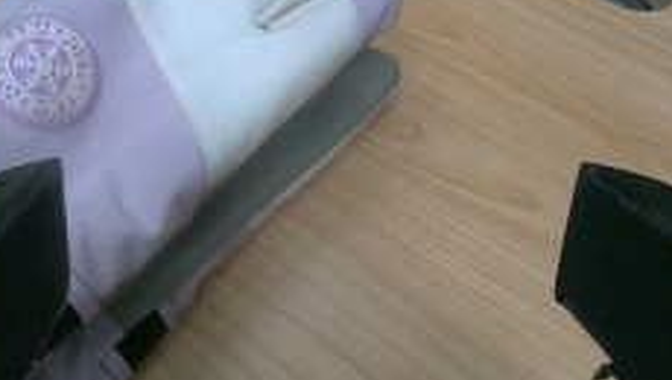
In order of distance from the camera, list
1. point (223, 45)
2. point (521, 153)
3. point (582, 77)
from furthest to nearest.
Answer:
1. point (582, 77)
2. point (521, 153)
3. point (223, 45)

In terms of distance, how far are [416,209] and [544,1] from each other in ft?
0.50

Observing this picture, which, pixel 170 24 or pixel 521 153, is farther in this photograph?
pixel 521 153

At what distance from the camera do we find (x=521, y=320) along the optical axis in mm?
221

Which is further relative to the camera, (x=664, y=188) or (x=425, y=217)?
(x=425, y=217)

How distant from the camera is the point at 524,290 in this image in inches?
8.96

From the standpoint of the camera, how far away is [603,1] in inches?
13.12

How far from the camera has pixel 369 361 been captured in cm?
20.3

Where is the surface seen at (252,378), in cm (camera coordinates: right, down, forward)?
(-2.6, 5.7, 19.3)

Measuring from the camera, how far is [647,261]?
81mm

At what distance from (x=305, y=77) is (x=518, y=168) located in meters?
0.11

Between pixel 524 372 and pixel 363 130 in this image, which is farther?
pixel 363 130

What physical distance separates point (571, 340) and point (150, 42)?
0.16 meters

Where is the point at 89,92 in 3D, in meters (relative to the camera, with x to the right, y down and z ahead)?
(-0.064, -0.025, 0.157)

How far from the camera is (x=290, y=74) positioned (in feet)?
0.59

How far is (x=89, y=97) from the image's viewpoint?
0.16m

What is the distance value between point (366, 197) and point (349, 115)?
3.2cm

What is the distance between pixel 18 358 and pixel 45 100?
95 millimetres

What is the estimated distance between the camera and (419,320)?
214 millimetres

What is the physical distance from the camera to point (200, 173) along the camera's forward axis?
6.41 inches

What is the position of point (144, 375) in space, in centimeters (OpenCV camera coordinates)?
(-5.8, 5.6, 18.7)

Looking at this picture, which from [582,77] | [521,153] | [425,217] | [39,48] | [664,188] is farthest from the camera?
[582,77]

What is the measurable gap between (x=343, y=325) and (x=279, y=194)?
0.160 feet
